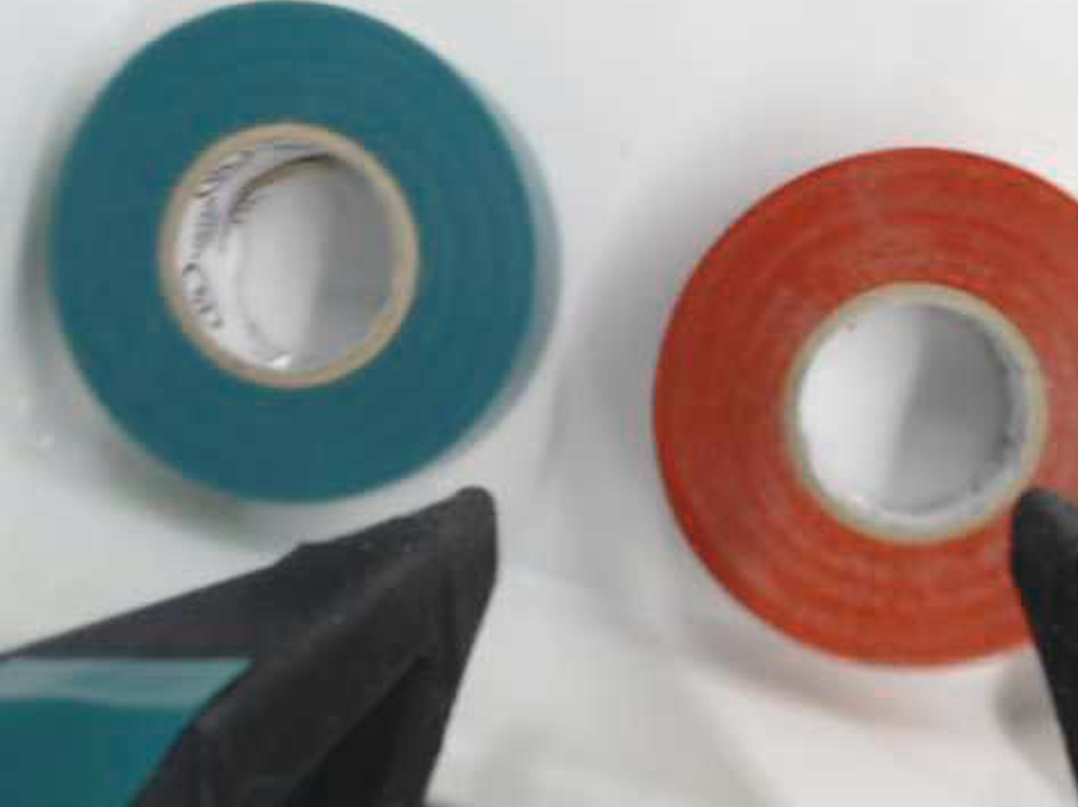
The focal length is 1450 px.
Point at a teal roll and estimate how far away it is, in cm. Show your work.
Pixel: (468, 229)
Opposite edges: (165, 35), (421, 471)
Size in pixels = √((421 - 165)² + (471 - 35)²) = 506 px
Real size ≈ 7.1 cm
Depth = focal length × real size / size in pixels = 1450 × 7.1 / 506 = 20.3 cm
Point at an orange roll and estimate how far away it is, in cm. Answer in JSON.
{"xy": [730, 411], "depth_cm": 20.2}
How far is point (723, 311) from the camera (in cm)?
20.1
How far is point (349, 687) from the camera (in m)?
0.118
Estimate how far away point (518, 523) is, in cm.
22.6
